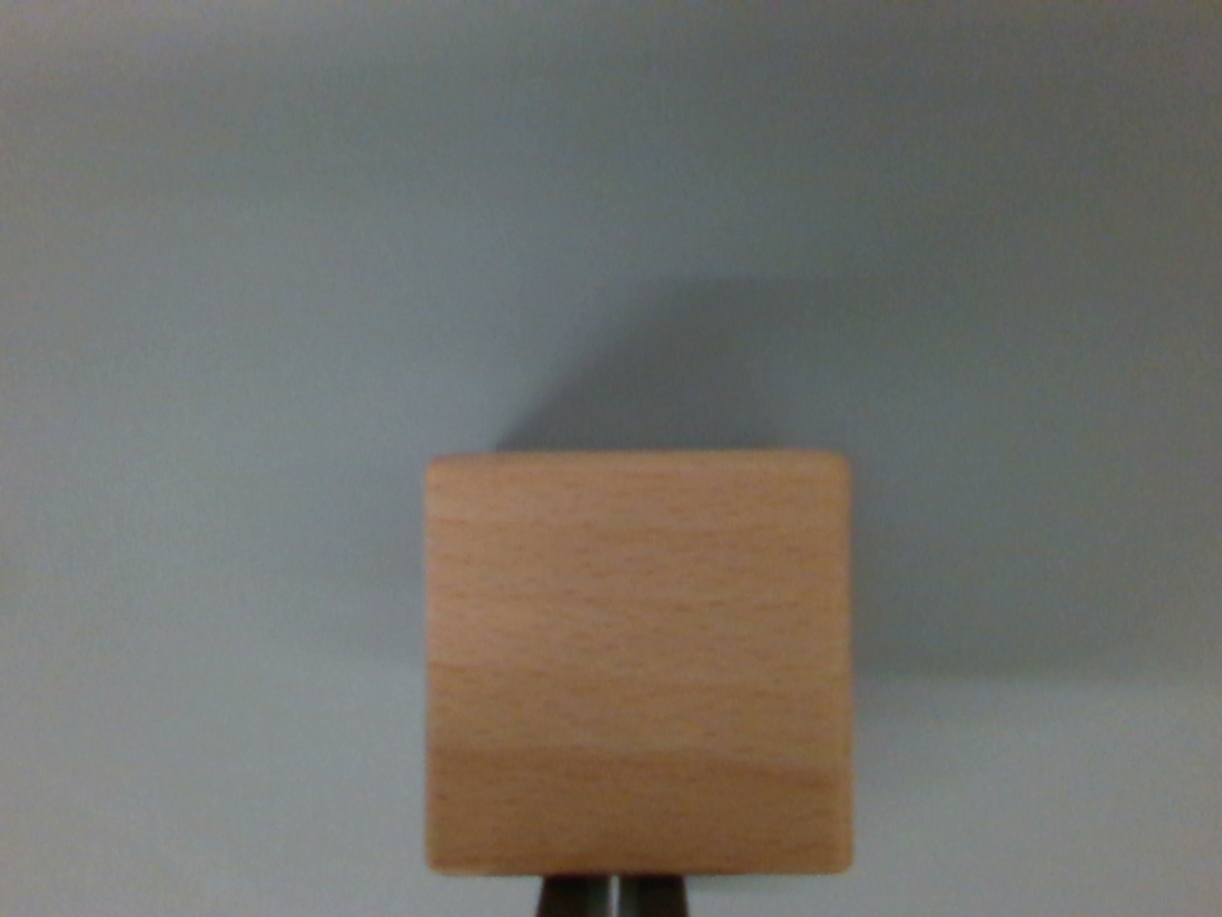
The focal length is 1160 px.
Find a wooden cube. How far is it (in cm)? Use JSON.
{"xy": [640, 663], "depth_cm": 11.5}
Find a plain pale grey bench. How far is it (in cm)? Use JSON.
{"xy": [209, 381], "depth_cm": 15.7}
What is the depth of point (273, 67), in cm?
15.5
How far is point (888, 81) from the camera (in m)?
0.154
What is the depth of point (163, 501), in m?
0.158
